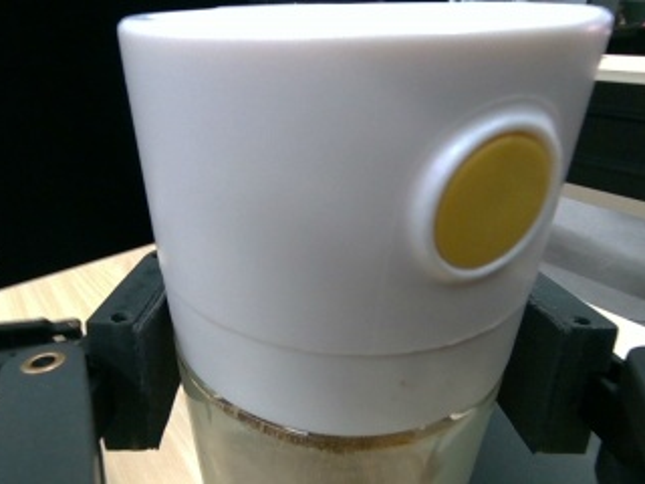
[request] Which object, the lid at [313, 202] or the surface at [154, 291], has more distance to the camera?
[reply] surface at [154, 291]
[request] Along the optical axis, what's the offset from the round yellow button at [494, 202] to the surface at [164, 380]? [centimetres] Digits only.
[reply] 3.2
[request] quick check: the surface at [615, 162] or the surface at [194, 57] closer to cam?
[reply] surface at [194, 57]
[request] i need the depth for the surface at [158, 291]
[centimetres] Digits only.
[reply] 7.6
[request] Of the surface at [621, 339] and the surface at [416, 331], is the latter farther from the camera? Write 1 for yes and 0 for no.
[reply] 0
